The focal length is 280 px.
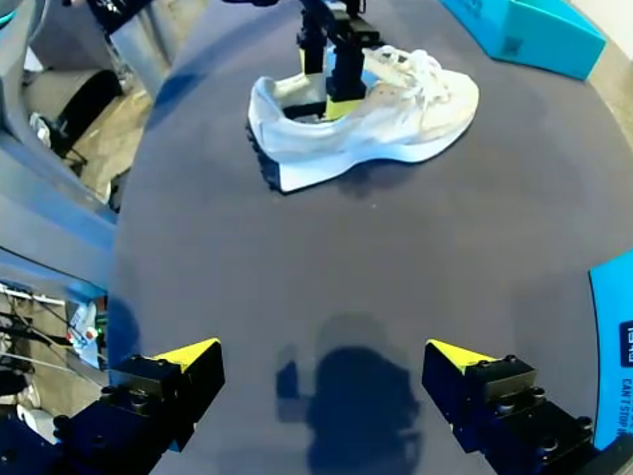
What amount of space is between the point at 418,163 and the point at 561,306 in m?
0.251

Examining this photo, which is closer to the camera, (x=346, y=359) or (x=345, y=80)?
(x=345, y=80)

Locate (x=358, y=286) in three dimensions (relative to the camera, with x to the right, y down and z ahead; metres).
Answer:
(0.042, 0.048, 0.274)

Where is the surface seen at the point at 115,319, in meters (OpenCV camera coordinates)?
(-0.270, 0.108, 0.294)

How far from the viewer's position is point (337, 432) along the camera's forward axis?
22.6 cm

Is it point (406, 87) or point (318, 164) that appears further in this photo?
point (318, 164)

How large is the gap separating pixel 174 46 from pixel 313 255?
5.387 feet

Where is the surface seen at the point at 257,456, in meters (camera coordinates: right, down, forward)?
(-0.064, 0.229, 0.224)

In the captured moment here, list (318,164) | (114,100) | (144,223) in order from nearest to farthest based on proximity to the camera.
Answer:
1. (318,164)
2. (144,223)
3. (114,100)

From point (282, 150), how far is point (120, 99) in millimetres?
2539

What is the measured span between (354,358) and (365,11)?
647mm

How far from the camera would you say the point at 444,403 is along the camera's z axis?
0.086 metres

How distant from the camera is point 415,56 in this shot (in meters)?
0.250

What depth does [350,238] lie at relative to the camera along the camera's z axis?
292 millimetres

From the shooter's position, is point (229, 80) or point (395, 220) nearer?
point (395, 220)

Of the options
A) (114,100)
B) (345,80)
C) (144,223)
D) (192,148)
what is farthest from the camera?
(114,100)

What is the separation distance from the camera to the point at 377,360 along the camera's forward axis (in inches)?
9.71

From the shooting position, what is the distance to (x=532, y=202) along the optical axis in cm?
27.6

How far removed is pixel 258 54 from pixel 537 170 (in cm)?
50.1

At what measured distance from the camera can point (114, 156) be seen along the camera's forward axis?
1.514 metres

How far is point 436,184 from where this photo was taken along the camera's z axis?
0.985 feet

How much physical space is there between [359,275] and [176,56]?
2.044 feet

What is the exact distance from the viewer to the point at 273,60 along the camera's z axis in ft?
1.375
